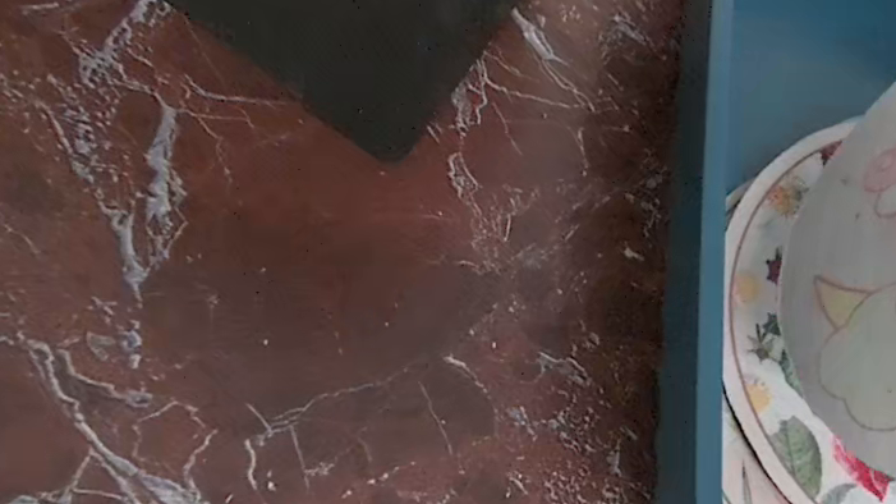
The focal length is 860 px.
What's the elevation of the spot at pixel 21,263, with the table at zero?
0.000 meters
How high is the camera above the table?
0.276 meters
